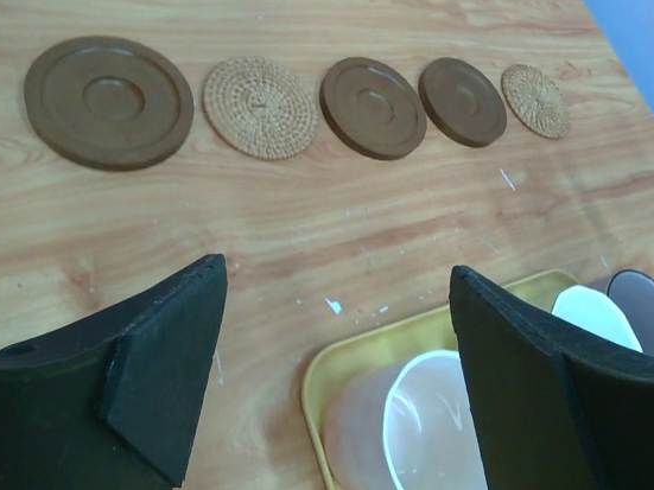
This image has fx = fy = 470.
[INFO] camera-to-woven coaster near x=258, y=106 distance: 38.3 centimetres.
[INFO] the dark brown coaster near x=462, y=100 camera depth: 49.8 centimetres.
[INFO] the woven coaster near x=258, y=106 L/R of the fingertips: Left.
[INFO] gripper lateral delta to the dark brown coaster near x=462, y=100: 12.6 centimetres to the right.
